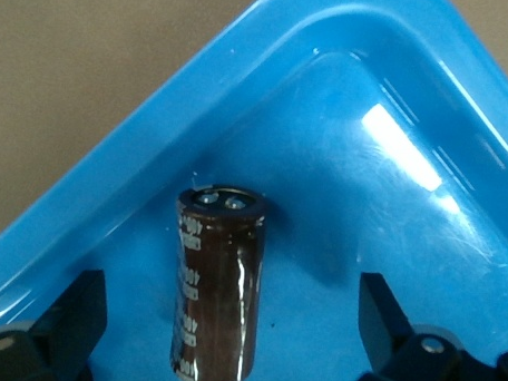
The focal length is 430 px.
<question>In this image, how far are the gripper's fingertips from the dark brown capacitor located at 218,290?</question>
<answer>Approximately 38 millimetres</answer>
